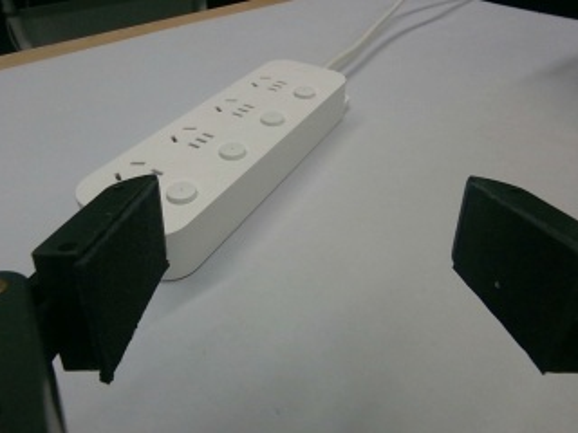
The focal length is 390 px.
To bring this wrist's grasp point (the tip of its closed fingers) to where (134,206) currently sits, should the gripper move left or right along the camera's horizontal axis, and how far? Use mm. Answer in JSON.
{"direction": "left", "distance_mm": 43}

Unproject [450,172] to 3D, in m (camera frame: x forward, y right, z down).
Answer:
(0.262, 0.108, -0.029)

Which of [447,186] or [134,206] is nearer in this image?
[134,206]

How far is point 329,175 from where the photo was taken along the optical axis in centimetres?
25.6

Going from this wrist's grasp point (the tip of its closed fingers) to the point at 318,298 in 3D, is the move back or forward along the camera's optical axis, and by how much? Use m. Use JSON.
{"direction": "forward", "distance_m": 0.073}

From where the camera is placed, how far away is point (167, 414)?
0.14 meters

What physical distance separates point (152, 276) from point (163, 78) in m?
0.32

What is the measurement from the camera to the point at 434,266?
0.661ft

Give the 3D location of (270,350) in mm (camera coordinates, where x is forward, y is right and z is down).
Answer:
(164, -8, 57)

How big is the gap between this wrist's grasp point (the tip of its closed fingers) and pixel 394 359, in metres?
0.09

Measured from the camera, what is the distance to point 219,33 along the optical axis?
464 millimetres

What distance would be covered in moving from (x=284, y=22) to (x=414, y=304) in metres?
0.43

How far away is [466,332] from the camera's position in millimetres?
173

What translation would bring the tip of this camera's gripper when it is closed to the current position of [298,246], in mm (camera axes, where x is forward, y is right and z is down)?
(98, -3, 14)

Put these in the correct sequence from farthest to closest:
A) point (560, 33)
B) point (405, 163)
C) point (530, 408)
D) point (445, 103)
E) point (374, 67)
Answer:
point (560, 33) > point (374, 67) > point (445, 103) > point (405, 163) > point (530, 408)

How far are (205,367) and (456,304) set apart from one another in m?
0.12

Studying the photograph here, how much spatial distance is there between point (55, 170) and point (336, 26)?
14.92 inches

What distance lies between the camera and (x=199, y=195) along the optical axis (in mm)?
189

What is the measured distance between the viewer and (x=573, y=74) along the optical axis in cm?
39.0

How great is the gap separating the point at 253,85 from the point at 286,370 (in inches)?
7.88

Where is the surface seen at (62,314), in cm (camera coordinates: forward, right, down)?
(7.0, -4.1, 1.8)

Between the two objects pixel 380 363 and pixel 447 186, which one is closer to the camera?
pixel 380 363

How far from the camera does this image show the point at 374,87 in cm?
35.8

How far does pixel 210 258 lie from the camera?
0.662ft

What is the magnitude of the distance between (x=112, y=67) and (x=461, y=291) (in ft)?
1.21

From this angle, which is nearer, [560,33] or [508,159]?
[508,159]

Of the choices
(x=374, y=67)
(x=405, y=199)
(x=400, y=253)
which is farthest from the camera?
(x=374, y=67)
